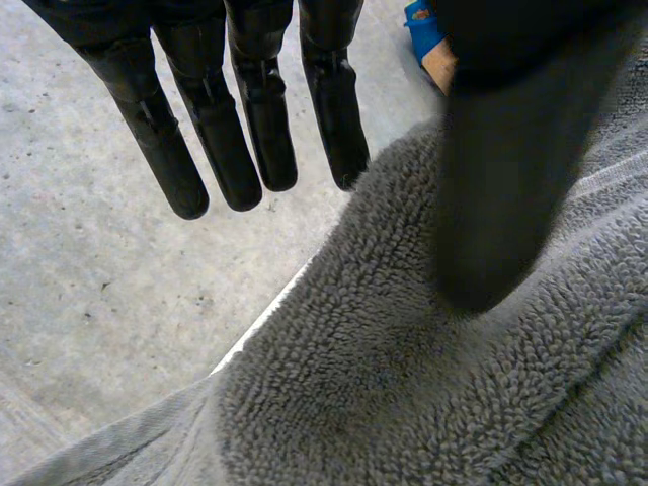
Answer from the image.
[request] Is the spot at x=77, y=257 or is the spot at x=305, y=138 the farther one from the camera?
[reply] My answer is the spot at x=305, y=138.
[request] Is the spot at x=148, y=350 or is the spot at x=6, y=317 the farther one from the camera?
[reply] My answer is the spot at x=148, y=350.
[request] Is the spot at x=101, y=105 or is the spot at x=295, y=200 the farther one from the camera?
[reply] My answer is the spot at x=295, y=200.
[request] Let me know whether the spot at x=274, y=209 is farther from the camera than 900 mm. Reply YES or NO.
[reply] NO
